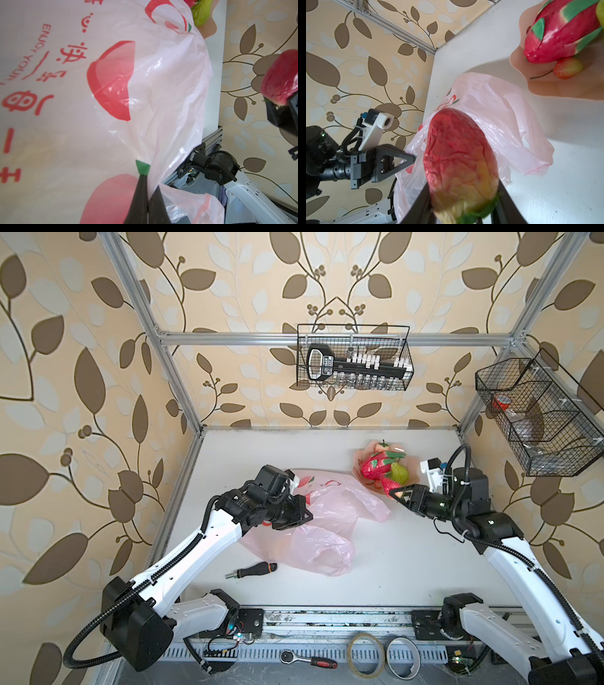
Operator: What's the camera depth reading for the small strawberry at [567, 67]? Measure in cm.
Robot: 19.4
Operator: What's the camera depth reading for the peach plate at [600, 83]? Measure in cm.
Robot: 17.4
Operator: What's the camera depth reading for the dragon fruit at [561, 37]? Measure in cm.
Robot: 17.9
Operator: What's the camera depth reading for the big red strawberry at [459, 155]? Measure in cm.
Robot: 7.1
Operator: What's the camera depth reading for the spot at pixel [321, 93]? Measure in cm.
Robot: 60.8
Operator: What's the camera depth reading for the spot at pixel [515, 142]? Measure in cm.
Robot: 16.4
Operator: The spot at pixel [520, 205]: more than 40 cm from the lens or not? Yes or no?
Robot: no
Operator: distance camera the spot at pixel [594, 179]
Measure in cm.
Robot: 18.2
